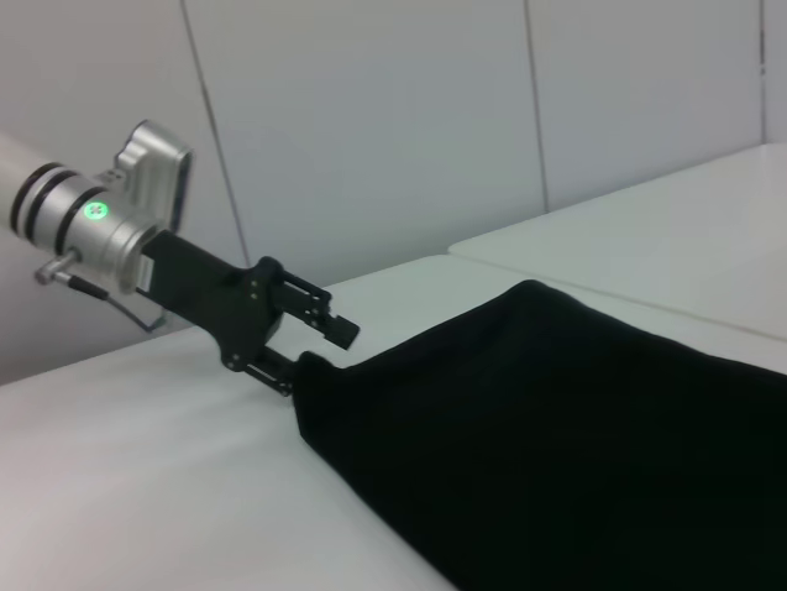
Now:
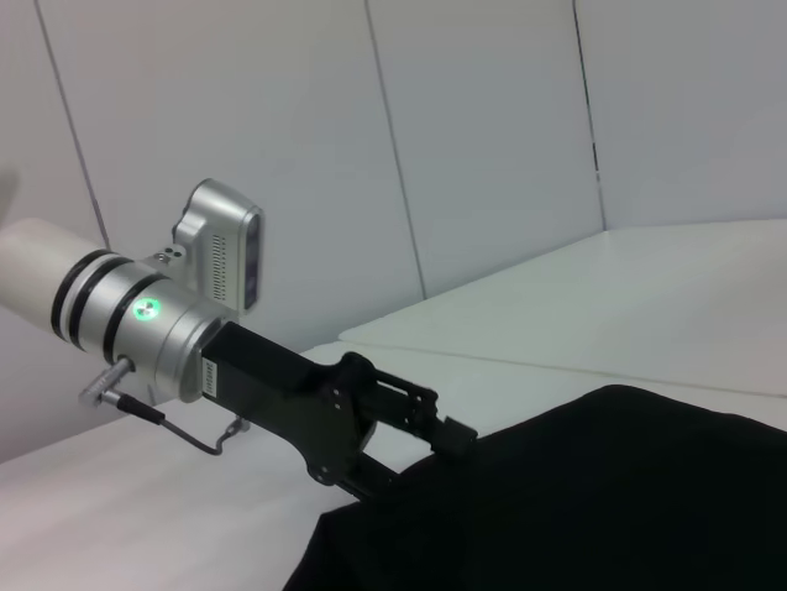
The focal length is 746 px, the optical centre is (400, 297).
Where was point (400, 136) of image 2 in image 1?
[534, 26]
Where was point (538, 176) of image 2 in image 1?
[691, 75]
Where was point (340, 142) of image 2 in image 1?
[465, 33]
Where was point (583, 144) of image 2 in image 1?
[749, 38]
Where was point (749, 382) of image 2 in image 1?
out of view
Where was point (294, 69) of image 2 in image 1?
out of view
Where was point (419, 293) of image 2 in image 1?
[541, 206]
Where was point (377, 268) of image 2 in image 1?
[496, 177]
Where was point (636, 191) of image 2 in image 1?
out of view
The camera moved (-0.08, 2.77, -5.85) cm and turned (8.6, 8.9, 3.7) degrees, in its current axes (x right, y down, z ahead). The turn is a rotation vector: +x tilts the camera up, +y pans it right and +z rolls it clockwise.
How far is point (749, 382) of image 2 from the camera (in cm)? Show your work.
In image 1: out of view, so can't triangulate
Depth: about 52.3 cm
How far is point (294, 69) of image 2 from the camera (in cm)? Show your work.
In image 1: out of view, so can't triangulate
Depth: about 92.2 cm
